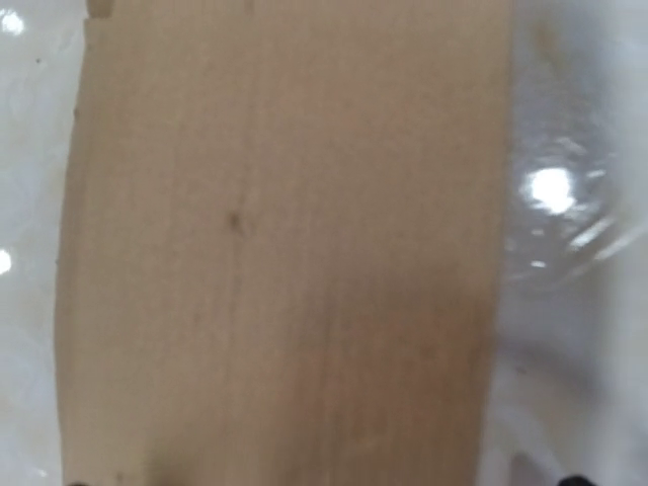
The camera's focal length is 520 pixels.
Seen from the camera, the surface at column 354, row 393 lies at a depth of 9 cm.
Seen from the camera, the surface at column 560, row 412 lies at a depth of 13 cm.
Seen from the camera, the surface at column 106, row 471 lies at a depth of 11 cm.
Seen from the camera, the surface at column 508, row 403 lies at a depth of 13 cm.
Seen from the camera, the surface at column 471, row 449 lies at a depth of 9 cm.
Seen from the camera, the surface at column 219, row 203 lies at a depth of 10 cm.
